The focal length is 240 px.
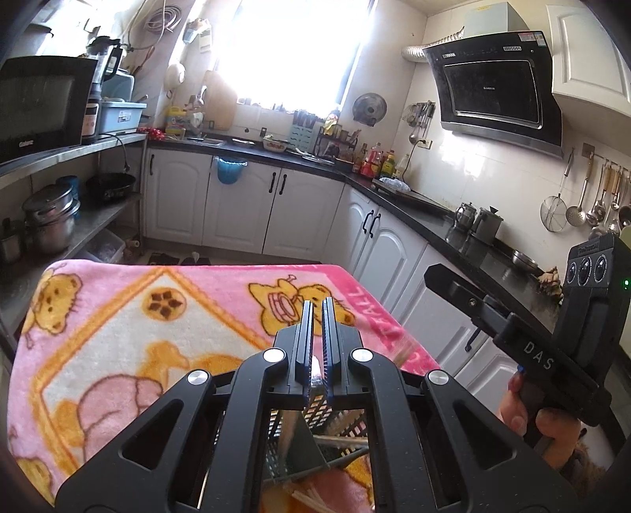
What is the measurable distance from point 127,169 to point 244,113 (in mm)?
1088

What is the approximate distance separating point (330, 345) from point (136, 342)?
367 mm

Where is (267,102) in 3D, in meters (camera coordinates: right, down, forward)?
(-0.372, -1.183, 1.652)

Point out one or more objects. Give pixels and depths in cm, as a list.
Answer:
- blanket-covered table (118, 328): 29.1 cm

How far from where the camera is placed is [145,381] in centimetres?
24.1

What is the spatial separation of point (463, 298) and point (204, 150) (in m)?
1.407

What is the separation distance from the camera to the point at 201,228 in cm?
140.8

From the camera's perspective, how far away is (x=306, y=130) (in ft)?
5.810

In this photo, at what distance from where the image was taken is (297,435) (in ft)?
0.628

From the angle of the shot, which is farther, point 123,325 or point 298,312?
point 298,312

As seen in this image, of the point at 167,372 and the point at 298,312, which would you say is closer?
the point at 167,372

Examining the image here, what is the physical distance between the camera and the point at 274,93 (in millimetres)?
1651

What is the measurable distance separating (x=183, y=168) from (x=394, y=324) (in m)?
1.326

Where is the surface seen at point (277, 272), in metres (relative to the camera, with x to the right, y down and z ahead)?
(-0.093, 0.052, 0.600)

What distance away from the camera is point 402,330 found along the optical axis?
512mm

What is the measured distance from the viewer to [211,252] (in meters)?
1.503

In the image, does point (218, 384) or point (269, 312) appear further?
point (269, 312)

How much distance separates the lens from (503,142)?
3.075 ft
